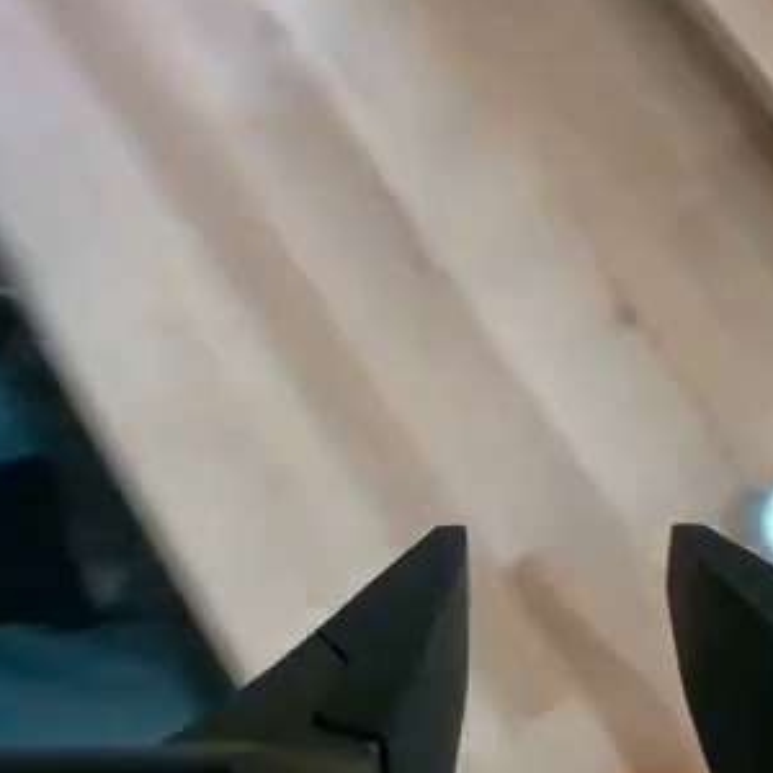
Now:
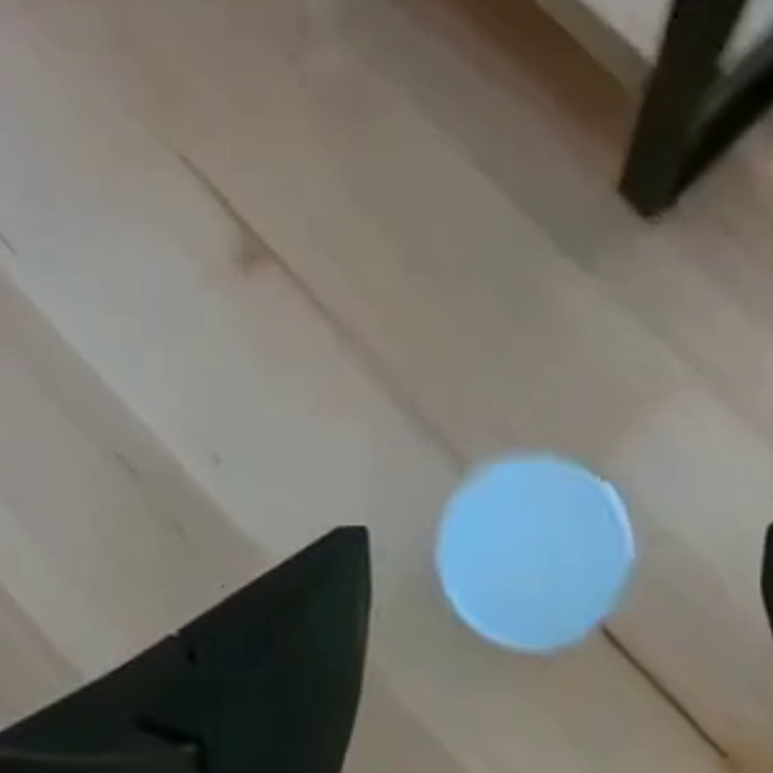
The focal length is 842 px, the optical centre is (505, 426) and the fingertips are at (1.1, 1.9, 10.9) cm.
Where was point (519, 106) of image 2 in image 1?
out of view
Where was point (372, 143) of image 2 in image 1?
[712, 256]
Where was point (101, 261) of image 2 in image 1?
[527, 305]
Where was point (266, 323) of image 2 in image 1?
[626, 362]
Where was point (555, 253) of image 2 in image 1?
out of view
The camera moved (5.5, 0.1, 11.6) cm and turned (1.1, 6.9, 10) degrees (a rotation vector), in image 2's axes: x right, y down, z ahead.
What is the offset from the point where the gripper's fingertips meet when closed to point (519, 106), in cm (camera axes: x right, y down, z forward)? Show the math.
Same point in image 1: out of view, so can't triangulate
Depth by eye ≈ 18.7 cm
Right of the camera = (x − centre x) × depth ÷ focal length = (519 − 505) × 18.7 ÷ 842 = 0.3 cm
Down from the camera = (y − centre y) × depth ÷ focal length = (106 − 426) × 18.7 ÷ 842 = -7.1 cm
Offset = (right, down, depth) − fingertips = (0.3, -7.1, 18.7) − (1.1, 1.9, 10.9) = (-0.8, -9.0, 7.8) cm
Between the fingers? no
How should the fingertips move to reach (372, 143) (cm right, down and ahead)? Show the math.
Same point in image 1: (712, 256)
Lens distortion: small
Corrected for the turn = (712, 256) rotated by (-1.1, -6.9, -10) degrees = (577, 252)
Disparity in x = 577 − 372 = 205 px
Pixels from centre = 577 − 505 = 72 px
Depth = (focal length × move right − pixels from centre × move ahead) ÷ disparity = (842 × 5.5 − 72 × 11.6) ÷ 205 = (4631 − 835.2) ÷ 205 = 3795.8 ÷ 205 = 18.5 cm
Right of the camera = (x − centre x) × depth ÷ focal length = (372 − 505) × 18.5 ÷ 842 = -2.9 cm
Down from the camera = (y − centre y) × depth ÷ focal length = (143 − 426) × 18.5 ÷ 842 = -6.2 cm
Offset = (right, down, depth) − fingertips = (-2.9, -6.2, 18.5) − (1.1, 1.9, 10.9) = (-4.0, -8.1, 7.6) cm
Between the fingers? no
